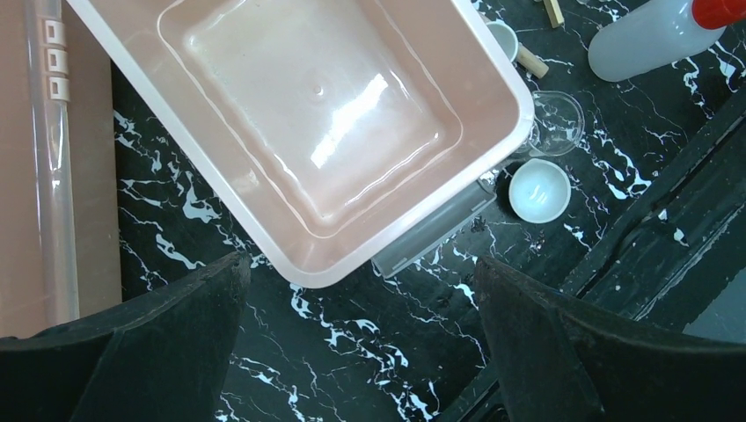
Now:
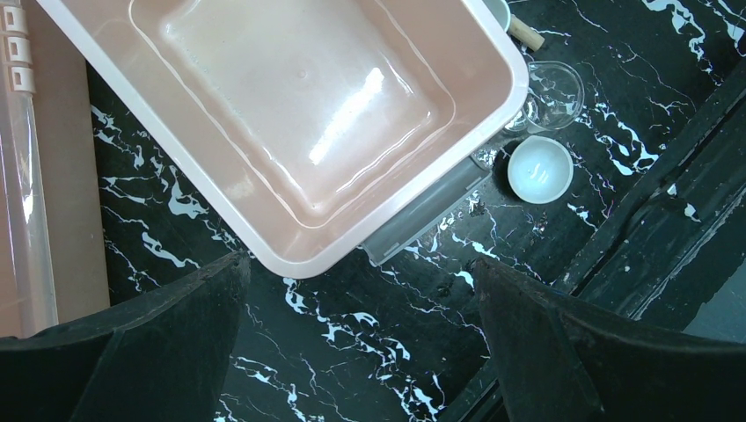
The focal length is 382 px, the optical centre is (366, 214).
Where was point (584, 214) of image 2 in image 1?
[579, 235]
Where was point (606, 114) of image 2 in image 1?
[604, 141]
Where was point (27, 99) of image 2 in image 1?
[62, 107]
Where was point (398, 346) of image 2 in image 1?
[397, 353]
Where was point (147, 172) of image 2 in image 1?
[164, 177]
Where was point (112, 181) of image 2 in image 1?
[129, 183]
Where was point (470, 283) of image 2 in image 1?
[468, 295]
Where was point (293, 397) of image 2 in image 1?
[294, 399]
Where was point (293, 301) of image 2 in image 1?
[298, 306]
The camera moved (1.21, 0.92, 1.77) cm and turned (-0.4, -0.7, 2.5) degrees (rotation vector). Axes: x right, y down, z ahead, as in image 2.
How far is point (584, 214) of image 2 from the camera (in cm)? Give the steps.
In image 1: (579, 235)
Lens distortion: small
Corrected for the turn = (579, 235) rotated by (0.4, 0.7, -2.5) degrees = (586, 223)
Disparity in y = 223 - 214 = 9 px, too small to triangulate
Depth by eye: about 40.1 cm
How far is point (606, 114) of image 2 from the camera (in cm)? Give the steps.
In image 1: (604, 141)
Lens distortion: small
Corrected for the turn = (604, 141) rotated by (0.4, 0.7, -2.5) degrees = (607, 127)
Disparity in y = 127 - 114 = 13 px
Pixels from centre = 127 - 214 = -87 px
Depth = (focal length * move down - pixels from centre * move ahead) / disparity = (382 * 0.92 - (-87) * 1.77) / 13 = (351.44 - (-153.99)) / 13 = 505.43 / 13 = 38.9 cm
